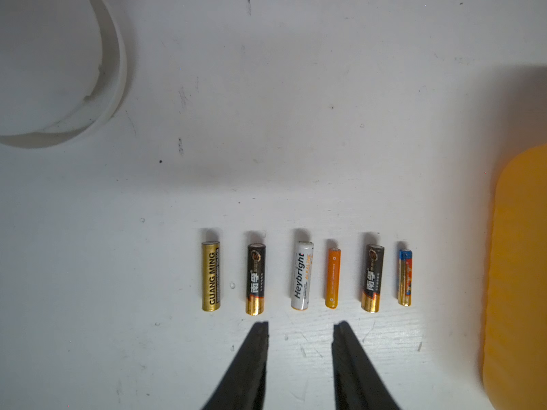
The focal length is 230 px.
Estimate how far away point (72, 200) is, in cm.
17.4
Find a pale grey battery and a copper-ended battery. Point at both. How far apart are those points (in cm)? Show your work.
Pale grey battery: at (304, 246), depth: about 17.7 cm
Copper-ended battery: at (256, 248), depth: about 17.3 cm
Difference in the image plane: about 3.6 cm
Depth difference = 17.7 - 17.3 = 0.4 cm
Straight-line distance = sqrt(difference in the image plane^2 + depth difference^2) = sqrt(3.6^2 + 0.4^2) = 3.6 cm
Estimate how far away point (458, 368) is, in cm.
20.4
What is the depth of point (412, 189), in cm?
19.6
